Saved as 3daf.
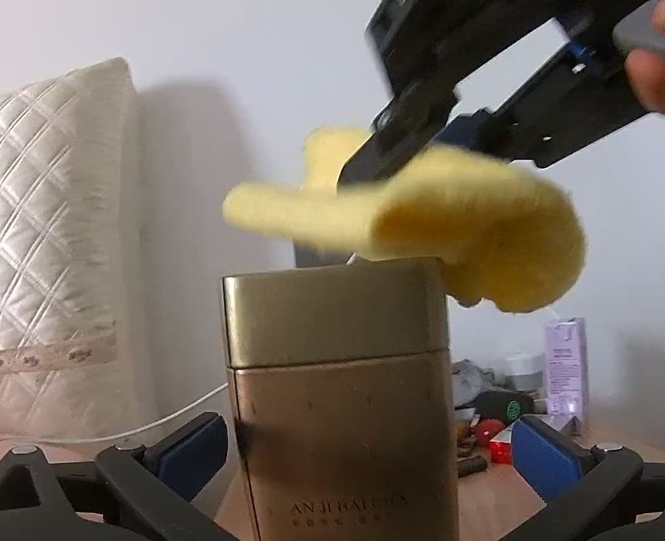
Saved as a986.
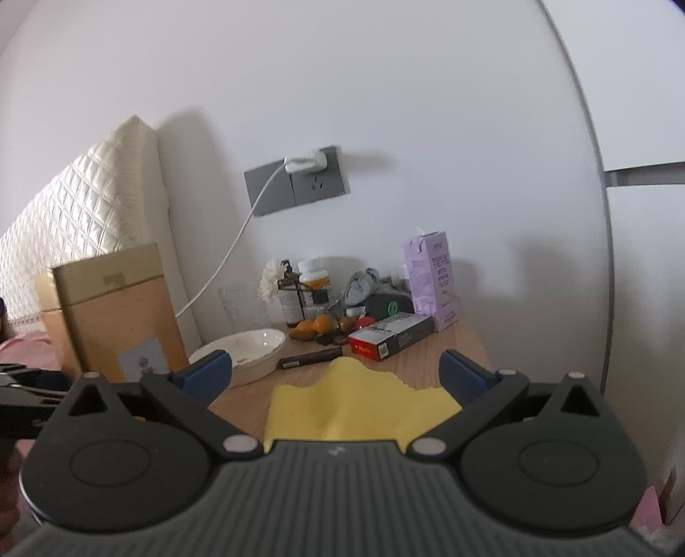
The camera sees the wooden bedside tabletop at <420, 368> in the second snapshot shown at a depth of 299 mm.
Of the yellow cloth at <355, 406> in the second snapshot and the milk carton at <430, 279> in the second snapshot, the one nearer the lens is the yellow cloth.
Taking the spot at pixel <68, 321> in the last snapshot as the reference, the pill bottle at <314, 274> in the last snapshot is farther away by 342 mm.
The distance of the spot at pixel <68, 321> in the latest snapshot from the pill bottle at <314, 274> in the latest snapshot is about 377 mm.
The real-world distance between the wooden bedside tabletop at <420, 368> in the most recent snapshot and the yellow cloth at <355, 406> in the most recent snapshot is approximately 118 mm.
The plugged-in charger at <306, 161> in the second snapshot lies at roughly 450 mm from the camera.
